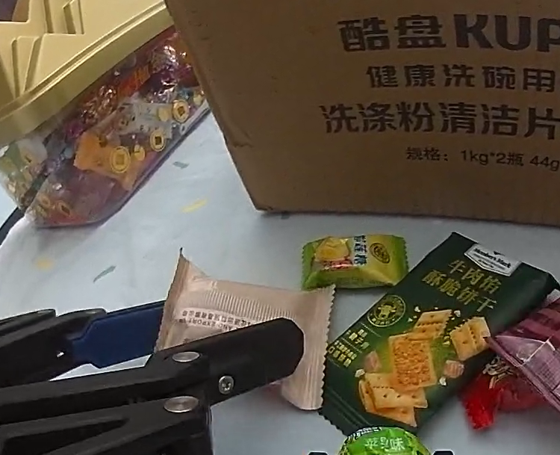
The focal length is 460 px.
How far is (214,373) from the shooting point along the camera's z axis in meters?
0.118

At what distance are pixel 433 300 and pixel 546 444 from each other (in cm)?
6.1

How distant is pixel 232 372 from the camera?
0.403 ft

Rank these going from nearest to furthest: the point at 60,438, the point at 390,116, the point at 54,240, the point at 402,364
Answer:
the point at 60,438 → the point at 402,364 → the point at 390,116 → the point at 54,240

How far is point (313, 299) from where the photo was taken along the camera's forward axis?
0.540 feet

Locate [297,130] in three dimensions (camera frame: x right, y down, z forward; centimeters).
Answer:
(0.6, -4.0, 18.9)

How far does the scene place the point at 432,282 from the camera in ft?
0.509

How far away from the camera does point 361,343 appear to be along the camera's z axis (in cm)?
14.8

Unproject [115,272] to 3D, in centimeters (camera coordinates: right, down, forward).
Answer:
(-9.4, 2.1, 25.1)

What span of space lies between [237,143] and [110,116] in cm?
13.5

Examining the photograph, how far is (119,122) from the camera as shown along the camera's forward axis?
30.0 cm

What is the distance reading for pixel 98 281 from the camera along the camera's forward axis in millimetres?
252

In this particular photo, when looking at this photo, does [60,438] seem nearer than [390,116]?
Yes

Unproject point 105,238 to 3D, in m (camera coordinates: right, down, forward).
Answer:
(-0.113, 0.002, 0.284)

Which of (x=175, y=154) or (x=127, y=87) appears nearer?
(x=127, y=87)

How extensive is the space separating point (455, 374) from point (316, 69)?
0.117 meters

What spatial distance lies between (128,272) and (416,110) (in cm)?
17.0

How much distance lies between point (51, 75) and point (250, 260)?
175 millimetres

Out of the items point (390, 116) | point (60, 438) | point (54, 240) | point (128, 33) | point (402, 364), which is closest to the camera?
point (60, 438)

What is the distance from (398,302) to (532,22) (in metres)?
0.106

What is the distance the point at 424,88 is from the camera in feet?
0.501

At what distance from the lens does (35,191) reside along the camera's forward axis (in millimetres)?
305

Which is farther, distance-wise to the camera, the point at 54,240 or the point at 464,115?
the point at 54,240
